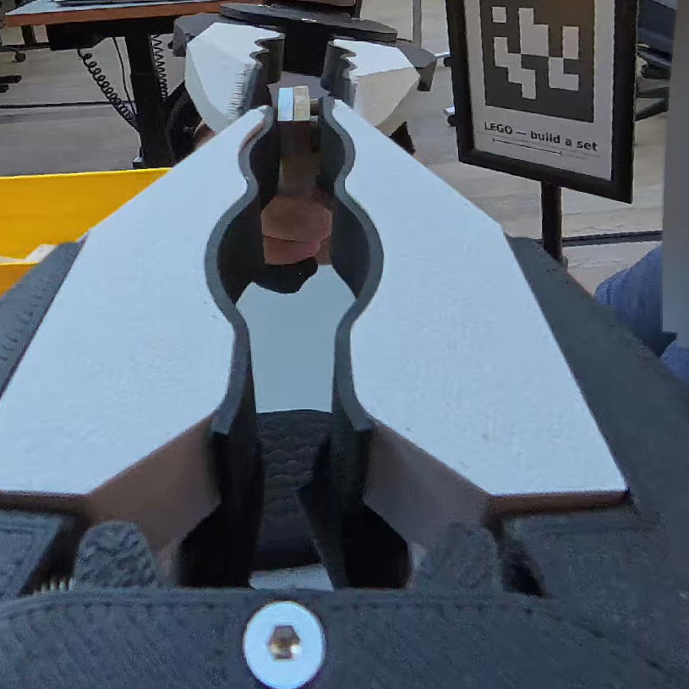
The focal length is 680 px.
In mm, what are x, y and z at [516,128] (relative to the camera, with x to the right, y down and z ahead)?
(227, -289, 847)

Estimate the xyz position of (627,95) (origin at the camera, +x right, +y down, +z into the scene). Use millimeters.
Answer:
(315, -281, 719)

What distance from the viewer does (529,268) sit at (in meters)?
0.092

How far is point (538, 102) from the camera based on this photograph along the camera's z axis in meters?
0.804

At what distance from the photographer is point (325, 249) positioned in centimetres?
28.8

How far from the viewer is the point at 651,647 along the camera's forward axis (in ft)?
0.205

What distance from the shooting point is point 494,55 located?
2.640ft

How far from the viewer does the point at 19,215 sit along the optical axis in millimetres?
796

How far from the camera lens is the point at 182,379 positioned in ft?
0.256

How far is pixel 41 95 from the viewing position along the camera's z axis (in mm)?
3867

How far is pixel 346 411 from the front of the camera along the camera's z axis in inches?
3.00

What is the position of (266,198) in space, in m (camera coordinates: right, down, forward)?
(-0.014, -0.029, 0.125)
